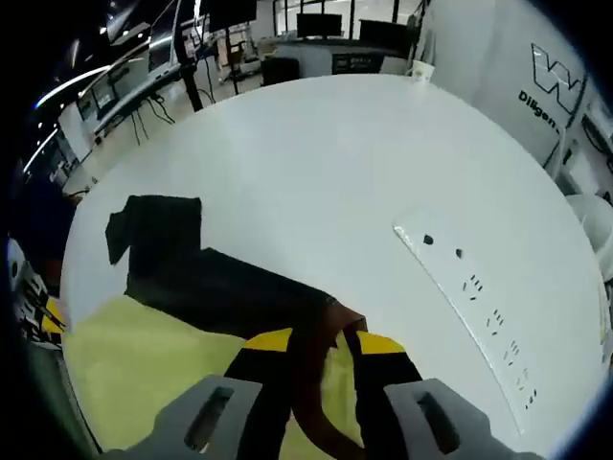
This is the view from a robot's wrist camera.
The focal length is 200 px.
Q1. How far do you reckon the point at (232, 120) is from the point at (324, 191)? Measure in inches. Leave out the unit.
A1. 7.7

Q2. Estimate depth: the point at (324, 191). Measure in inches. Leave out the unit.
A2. 7.4

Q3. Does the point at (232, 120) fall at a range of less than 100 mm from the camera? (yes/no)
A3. no

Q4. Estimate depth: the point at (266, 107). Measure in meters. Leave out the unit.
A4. 0.268

